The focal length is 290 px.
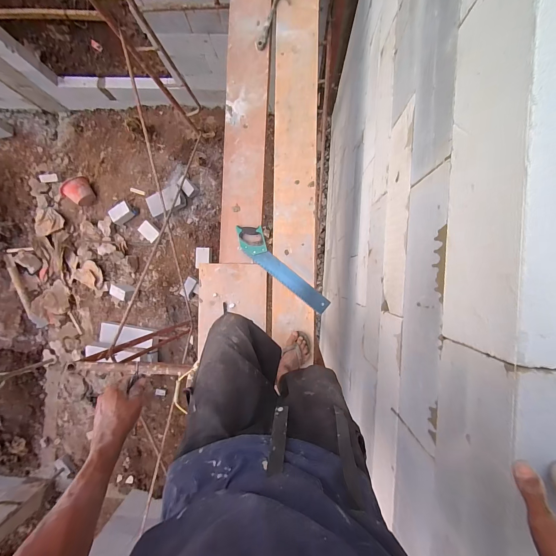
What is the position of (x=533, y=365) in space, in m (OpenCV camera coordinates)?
(0.325, 0.112, 0.372)

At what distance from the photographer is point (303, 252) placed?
118.5 cm

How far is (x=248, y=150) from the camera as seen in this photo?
1198 mm

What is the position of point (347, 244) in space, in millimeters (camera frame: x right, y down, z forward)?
(376, -181, 1578)

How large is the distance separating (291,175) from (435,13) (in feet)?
2.100

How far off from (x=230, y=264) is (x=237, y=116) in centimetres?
60.3

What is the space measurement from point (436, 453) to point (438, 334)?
0.225 m

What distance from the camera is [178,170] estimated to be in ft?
7.996

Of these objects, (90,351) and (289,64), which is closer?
(289,64)

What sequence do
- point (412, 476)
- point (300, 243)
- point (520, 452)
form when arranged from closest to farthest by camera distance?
point (520, 452), point (412, 476), point (300, 243)

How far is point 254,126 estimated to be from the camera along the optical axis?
3.903 ft

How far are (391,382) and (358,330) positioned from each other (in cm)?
41.2

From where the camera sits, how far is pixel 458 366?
497 millimetres

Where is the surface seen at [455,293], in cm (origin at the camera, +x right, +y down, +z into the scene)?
(31.7, 2.8, 52.3)

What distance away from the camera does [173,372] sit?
1.321 metres

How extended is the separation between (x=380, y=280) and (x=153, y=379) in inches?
93.18

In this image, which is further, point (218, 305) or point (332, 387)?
point (218, 305)

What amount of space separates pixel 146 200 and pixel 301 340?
187.8 centimetres

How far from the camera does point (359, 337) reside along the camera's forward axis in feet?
3.899

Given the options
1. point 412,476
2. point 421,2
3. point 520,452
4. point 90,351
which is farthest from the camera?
point 90,351

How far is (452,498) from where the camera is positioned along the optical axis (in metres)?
0.488

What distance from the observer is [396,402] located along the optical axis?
0.763 metres
